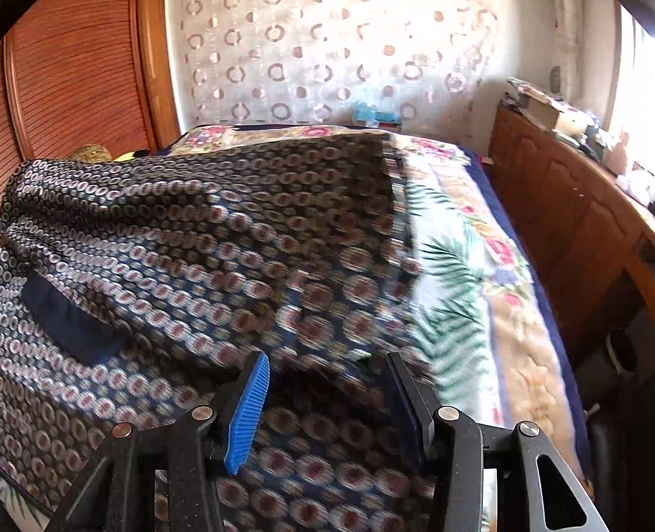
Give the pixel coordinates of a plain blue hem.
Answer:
(64, 314)

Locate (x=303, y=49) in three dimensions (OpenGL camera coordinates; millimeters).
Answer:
(-159, 1492, -1520)

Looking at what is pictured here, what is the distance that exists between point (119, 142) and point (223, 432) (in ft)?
4.425

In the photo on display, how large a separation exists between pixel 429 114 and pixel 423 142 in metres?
0.663

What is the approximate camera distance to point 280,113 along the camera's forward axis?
6.178ft

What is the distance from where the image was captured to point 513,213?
141.2 centimetres

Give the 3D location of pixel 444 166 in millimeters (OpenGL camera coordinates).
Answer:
(494, 432, -1085)

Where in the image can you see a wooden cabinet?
[580, 231]

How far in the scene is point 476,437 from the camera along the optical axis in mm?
60

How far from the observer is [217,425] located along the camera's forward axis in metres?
0.071

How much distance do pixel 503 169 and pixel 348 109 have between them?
1.135m

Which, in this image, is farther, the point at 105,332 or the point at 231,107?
the point at 231,107

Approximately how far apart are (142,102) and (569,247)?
6.660 feet

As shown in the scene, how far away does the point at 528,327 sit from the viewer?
1.643 ft

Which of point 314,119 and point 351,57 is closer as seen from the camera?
point 351,57

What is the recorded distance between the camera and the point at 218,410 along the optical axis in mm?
77

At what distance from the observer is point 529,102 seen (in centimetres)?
112.4

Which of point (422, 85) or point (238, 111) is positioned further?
point (238, 111)

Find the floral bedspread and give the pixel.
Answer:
(465,273)

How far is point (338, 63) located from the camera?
158.1 cm
